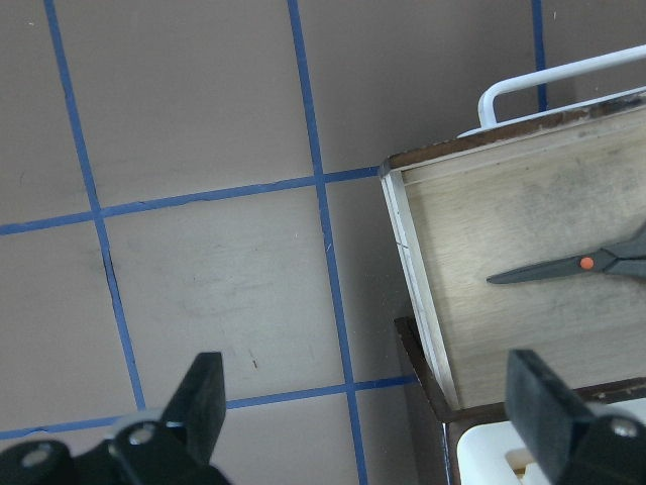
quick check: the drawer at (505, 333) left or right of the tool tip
Right
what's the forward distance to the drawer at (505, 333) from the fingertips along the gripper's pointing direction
0.225 m
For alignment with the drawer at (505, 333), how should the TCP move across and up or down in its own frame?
Right 0.129 m; down 0.086 m
